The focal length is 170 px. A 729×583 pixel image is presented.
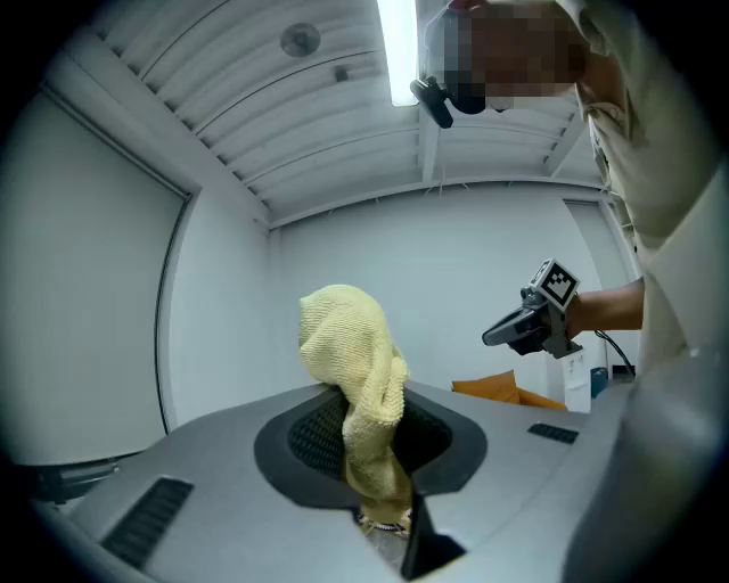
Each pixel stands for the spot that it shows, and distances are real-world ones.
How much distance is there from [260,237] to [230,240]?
1.522ft

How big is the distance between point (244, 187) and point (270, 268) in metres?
0.982

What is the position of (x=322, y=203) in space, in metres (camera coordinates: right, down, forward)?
(-0.456, -0.999, 1.770)

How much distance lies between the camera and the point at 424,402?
70mm

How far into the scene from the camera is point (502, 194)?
153.3 centimetres

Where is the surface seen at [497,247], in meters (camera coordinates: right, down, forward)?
(1.360, -0.455, 1.464)

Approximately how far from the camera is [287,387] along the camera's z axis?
1.567 metres

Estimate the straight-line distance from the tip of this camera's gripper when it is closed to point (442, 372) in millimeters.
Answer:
1558

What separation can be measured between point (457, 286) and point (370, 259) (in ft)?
2.889

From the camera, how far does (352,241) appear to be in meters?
1.798

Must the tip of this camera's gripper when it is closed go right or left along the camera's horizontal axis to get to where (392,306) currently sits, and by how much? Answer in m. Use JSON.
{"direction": "right", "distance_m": 0.258}

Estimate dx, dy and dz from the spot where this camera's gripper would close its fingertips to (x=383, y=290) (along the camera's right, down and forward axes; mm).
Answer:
(178, -66, 1508)

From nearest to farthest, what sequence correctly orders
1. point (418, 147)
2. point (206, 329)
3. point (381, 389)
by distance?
point (381, 389) < point (206, 329) < point (418, 147)

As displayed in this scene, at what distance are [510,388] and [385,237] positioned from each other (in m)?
1.752

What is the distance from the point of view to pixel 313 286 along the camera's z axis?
5.825 ft

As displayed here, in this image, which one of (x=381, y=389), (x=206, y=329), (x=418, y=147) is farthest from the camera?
(x=418, y=147)

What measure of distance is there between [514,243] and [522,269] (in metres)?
0.291

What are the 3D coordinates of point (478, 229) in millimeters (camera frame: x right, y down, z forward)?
(1203, -657, 1539)

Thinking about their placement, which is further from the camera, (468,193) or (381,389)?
(468,193)

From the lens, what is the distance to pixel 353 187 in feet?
5.673

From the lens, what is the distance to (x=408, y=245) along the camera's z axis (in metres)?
1.665

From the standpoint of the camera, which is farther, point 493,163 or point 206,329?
point 493,163

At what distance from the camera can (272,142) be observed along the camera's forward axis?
1.142 m

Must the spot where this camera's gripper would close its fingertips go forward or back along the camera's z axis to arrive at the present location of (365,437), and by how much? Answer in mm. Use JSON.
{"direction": "back", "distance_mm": 32}

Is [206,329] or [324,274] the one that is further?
[324,274]

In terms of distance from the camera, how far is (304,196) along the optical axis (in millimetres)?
1810

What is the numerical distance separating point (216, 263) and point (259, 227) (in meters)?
0.805
